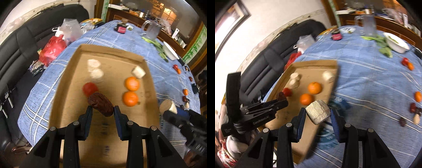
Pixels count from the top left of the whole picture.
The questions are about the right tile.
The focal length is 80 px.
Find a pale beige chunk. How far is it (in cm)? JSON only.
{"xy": [318, 113], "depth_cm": 10.4}
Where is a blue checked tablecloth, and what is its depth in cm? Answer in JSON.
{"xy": [370, 77], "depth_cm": 19.5}
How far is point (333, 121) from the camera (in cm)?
9.2
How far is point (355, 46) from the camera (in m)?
0.296
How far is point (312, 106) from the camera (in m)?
0.110
